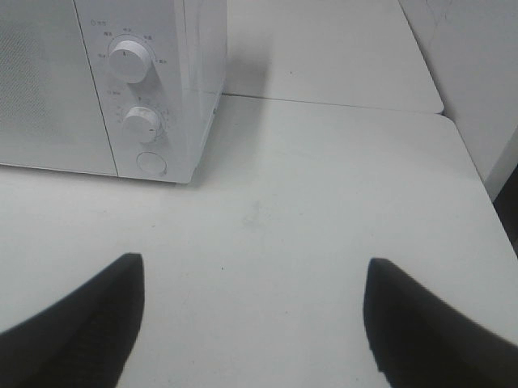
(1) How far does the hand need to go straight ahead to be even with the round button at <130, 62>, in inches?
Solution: 11.9 inches
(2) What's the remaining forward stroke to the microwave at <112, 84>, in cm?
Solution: 33.2 centimetres
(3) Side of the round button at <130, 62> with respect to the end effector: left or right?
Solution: left
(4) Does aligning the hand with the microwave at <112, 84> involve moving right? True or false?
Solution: false
